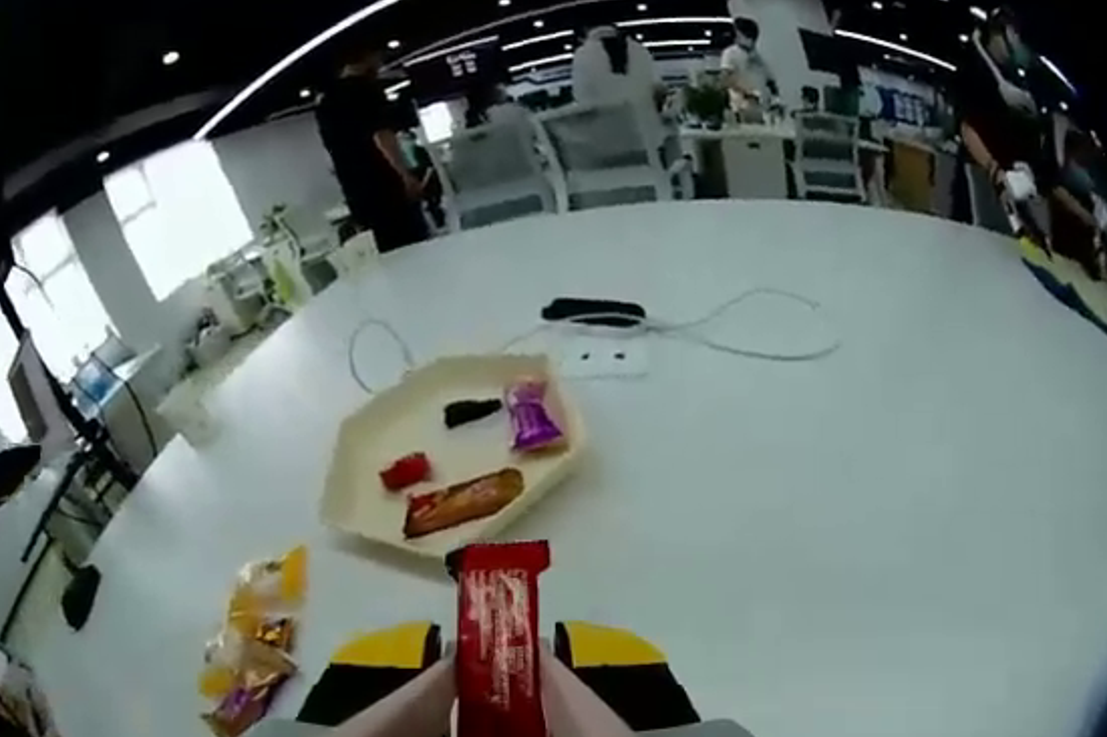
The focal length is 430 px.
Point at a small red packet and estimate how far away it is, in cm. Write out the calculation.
Pixel: (405, 470)
Edge pixels: (383, 481), (430, 461)
Span in pixels = √((430 - 383)² + (481 - 461)²) = 51 px
True span ≈ 3.9 cm
Depth = focal length · true span / span in pixels = 430 · 3.9 / 51 = 32.9 cm
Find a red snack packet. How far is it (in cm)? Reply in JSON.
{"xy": [502, 703], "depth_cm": 9.7}
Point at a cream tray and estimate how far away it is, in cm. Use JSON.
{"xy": [367, 456], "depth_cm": 35.6}
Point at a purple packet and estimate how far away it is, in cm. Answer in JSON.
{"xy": [534, 415], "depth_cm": 31.1}
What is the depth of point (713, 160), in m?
1.97
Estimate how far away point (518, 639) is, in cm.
11.3
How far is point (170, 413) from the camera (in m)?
0.48
